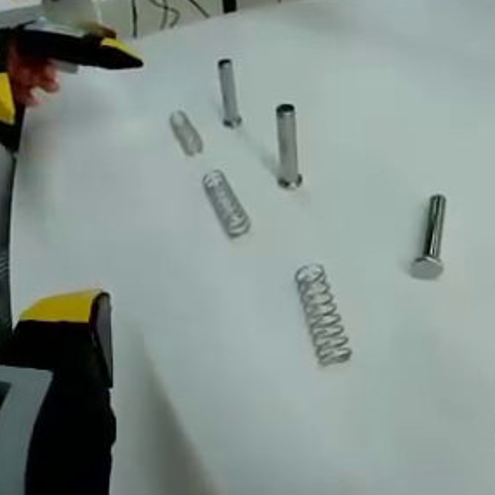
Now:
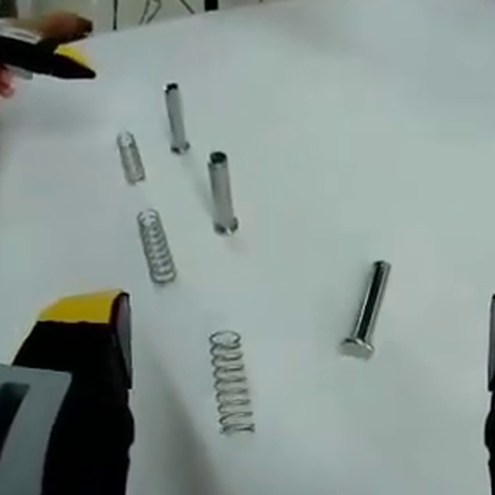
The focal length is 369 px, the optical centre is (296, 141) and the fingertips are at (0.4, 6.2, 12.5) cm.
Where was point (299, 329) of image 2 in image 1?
[373, 258]
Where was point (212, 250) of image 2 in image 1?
[280, 203]
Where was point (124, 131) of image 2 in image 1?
[176, 111]
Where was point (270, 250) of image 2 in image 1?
[333, 200]
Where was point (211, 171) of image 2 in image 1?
[278, 121]
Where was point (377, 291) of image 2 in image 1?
[437, 218]
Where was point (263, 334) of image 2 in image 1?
[341, 267]
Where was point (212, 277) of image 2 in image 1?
[284, 224]
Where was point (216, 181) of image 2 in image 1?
[283, 133]
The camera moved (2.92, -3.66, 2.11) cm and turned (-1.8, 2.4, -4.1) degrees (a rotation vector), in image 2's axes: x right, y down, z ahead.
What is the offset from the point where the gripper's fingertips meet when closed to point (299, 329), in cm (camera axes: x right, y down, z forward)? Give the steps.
In image 1: (373, 258)
Lens distortion: too large to triangulate
Estimated depth ≈ 17.7 cm
Right of the camera ≈ 0.2 cm
Down from the camera ≈ 10.0 cm
Offset = (right, down, depth) - fingertips = (0.2, 10.0, 17.7) - (0.4, 6.2, 12.5) = (-0.2, 3.8, 5.2) cm
Between the fingers? no
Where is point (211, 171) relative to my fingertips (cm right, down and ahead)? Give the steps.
In image 1: (278, 121)
Lens distortion: small
With the camera's turn undone = (278, 121) rotated by (1.8, -2.4, 4.1) degrees = (264, 107)
Disparity in y = 107 - 171 = -64 px
Pixels from centre = 107 - 141 = -34 px
Depth = (focal length × move down - pixels from centre × move ahead) / disparity = (369 × (-3.66) - (-34) × 2.11) / (-64) = (-1350.54 - (-71.74)) / (-64) = -1278.8 / (-64) = 20.0 cm
Right of the camera = (x - centre x) × depth / focal length = (211 - 296) × 20.0 / 369 = -4.6 cm
Down from the camera = (y - centre y) × depth / focal length = (171 - 141) × 20.0 / 369 = 1.6 cm
Offset = (right, down, depth) - fingertips = (-4.6, 1.6, 20.0) - (0.4, 6.2, 12.5) = (-5.0, -4.6, 7.5) cm
Between the fingers? no
